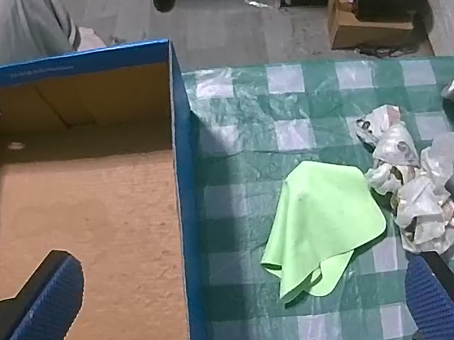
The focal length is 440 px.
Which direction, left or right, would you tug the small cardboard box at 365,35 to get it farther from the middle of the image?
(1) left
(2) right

(2)

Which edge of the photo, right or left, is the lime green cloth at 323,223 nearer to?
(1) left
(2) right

(2)

